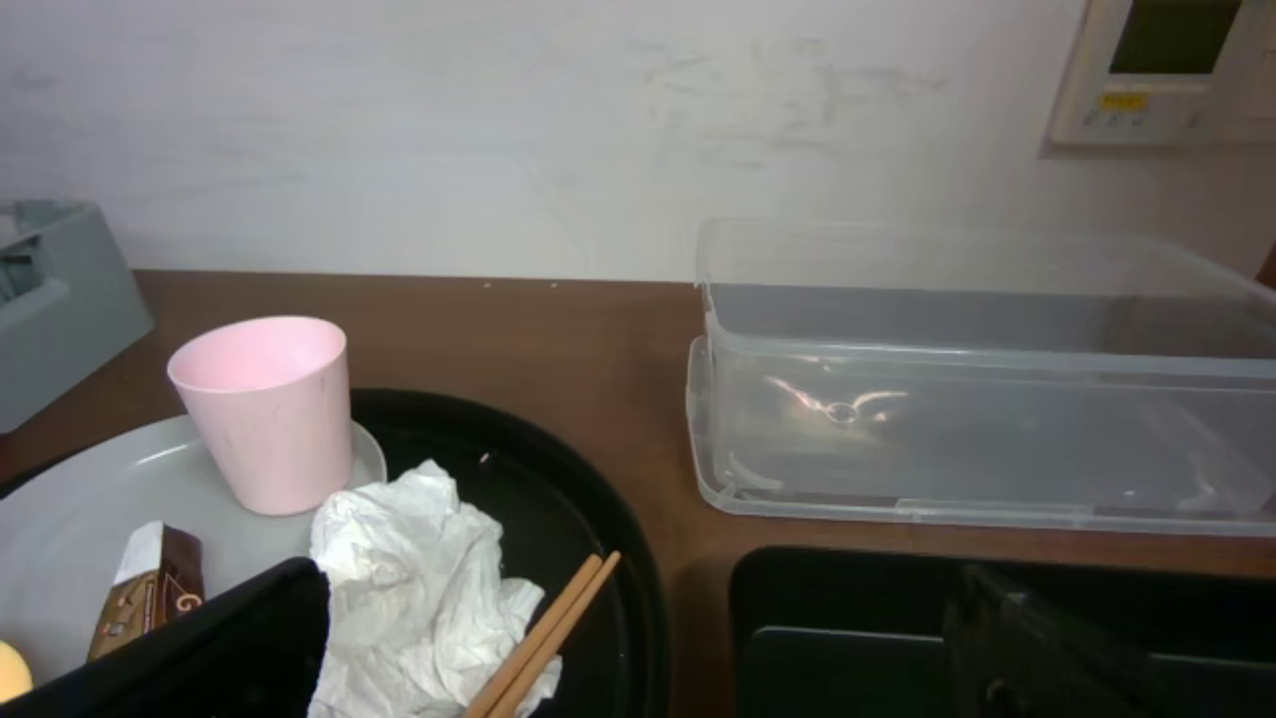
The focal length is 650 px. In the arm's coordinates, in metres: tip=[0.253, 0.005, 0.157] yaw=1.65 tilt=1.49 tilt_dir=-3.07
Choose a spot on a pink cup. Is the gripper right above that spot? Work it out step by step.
Pink cup: at (300, 461)
Going straight down, the gripper lands: below the image
Error right in the image ≈ -0.161 m
Error up in the image ≈ 0.182 m
Image right, in the arm's axes = (cos(yaw), sin(yaw)) = (cos(1.65), sin(1.65)) = (-0.079, 0.997)
Image up, in the arm's axes = (-sin(yaw), cos(yaw)) = (-0.997, -0.079)
Move = error right * image right + error up * image up = -0.161 * (-0.079, 0.997) + 0.182 * (-0.997, -0.079) = (-0.169, -0.175) m
Goal = tip + move = (0.253, 0.005) + (-0.169, -0.175) = (0.084, -0.170) m
Distance to move = sqrt((-0.169)^2 + (-0.175)^2) = 0.243 m
Lined up (within 0.02 m)? 0.243 >= 0.02, so no
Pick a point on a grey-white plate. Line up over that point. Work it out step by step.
Grey-white plate: at (144, 479)
Going straight down, the gripper lands: below the image
Error right in the image ≈ -0.267 m
Error up in the image ≈ 0.208 m
Image right, in the arm's axes = (cos(yaw), sin(yaw)) = (cos(1.65), sin(1.65)) = (-0.079, 0.997)
Image up, in the arm's axes = (-sin(yaw), cos(yaw)) = (-0.997, -0.079)
Move = error right * image right + error up * image up = -0.267 * (-0.079, 0.997) + 0.208 * (-0.997, -0.079) = (-0.186, -0.283) m
Goal = tip + move = (0.253, 0.005) + (-0.186, -0.283) = (0.067, -0.278) m
Distance to move = sqrt((-0.186)^2 + (-0.283)^2) = 0.339 m
Lined up before moving (within 0.02 m)? 0.339 >= 0.02, so no
